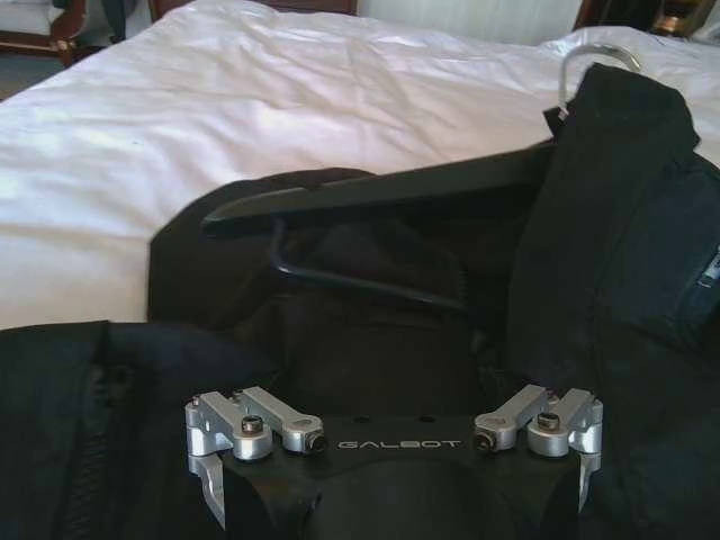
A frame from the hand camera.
Out of the surface at 124,92 and the surface at 662,61, the one further from the camera is the surface at 662,61.
The surface at 70,127 lies at roughly forty-three centimetres from the camera.
From the camera's viewpoint, the closer of the surface at 142,164 and the surface at 462,66 is the surface at 142,164.
Of the two, the surface at 254,50 and the surface at 458,90, the farther is the surface at 254,50.
Between the surface at 458,90 and the surface at 124,92, the distance is fifty centimetres.
